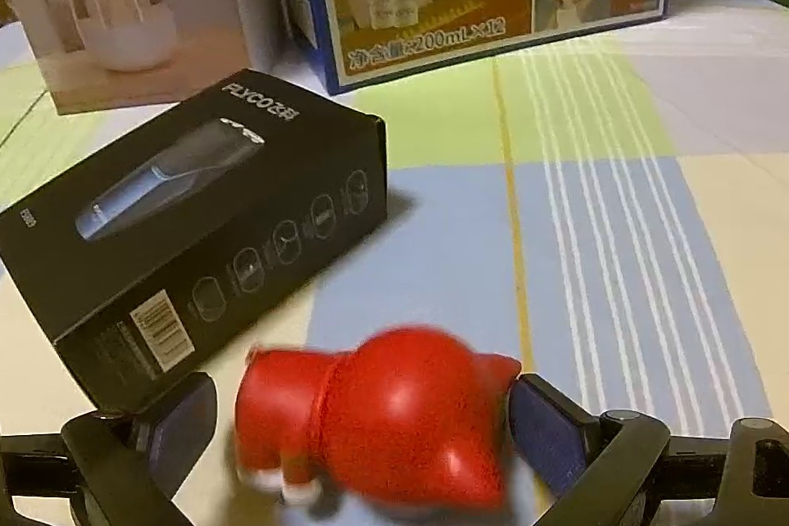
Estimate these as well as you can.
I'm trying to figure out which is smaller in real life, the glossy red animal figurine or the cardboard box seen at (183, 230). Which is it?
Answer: The glossy red animal figurine.
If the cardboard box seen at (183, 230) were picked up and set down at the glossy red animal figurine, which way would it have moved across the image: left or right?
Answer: Right.
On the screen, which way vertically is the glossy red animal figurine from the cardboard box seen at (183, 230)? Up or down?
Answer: Down.
